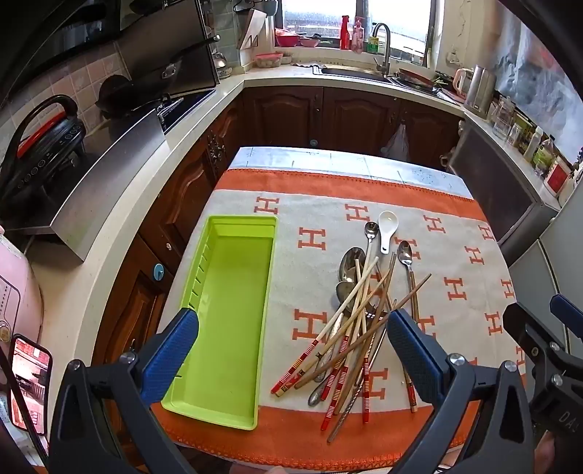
How much distance separates the camera from pixel column 339, row 221 in m?
0.403 m

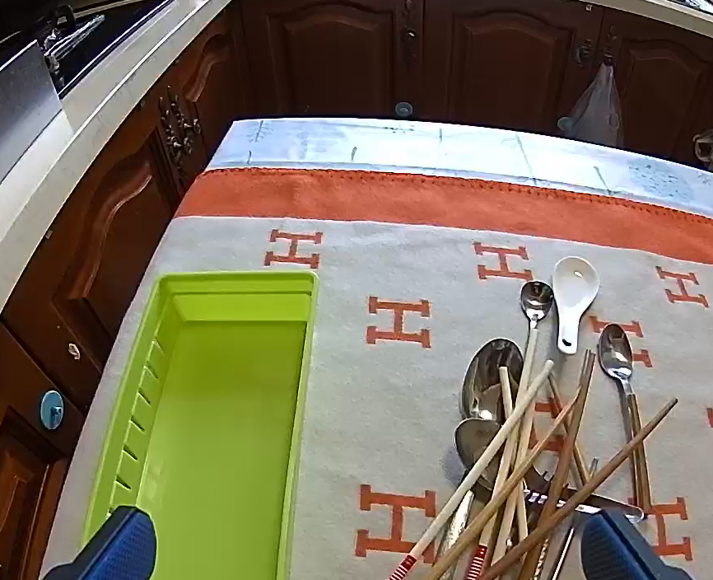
How much distance separates the camera from pixel column 76, row 43 in m?
0.620 m

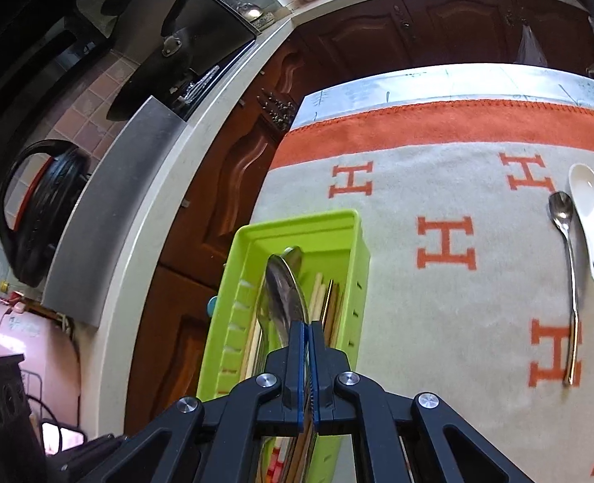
How much distance separates the camera from pixel column 109, row 123 in m?
0.641 m

